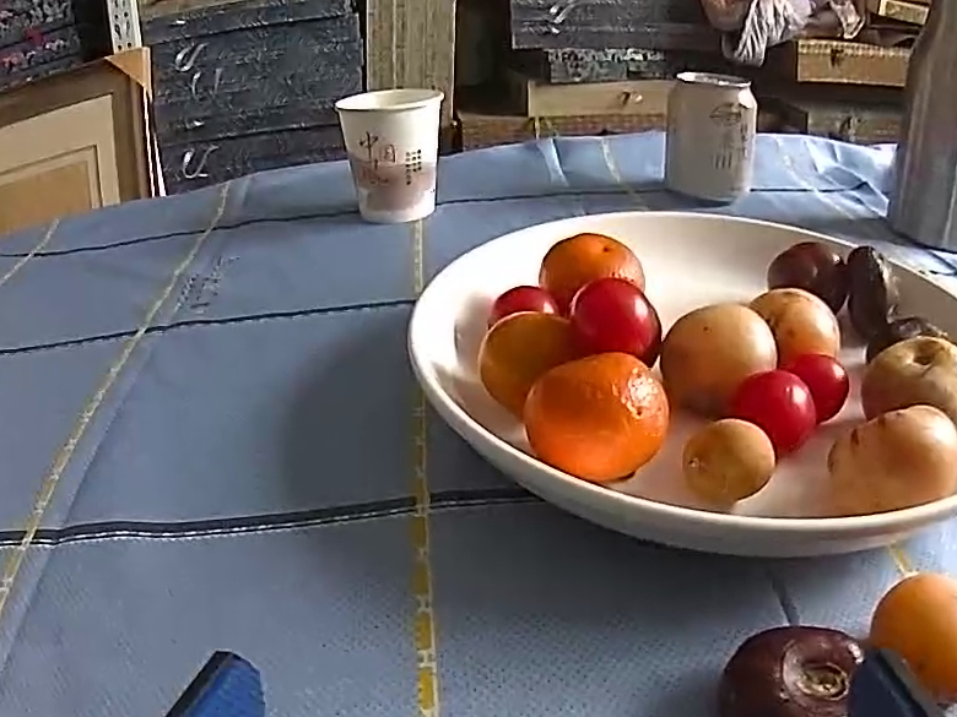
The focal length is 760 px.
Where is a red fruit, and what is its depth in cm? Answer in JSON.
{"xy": [772, 397], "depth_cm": 24.9}
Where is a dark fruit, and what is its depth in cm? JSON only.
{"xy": [785, 679], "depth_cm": 17.1}
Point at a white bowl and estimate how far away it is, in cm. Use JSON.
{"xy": [697, 259], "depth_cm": 38.5}
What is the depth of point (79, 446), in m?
0.279
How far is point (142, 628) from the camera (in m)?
0.205
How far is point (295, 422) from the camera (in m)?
0.293
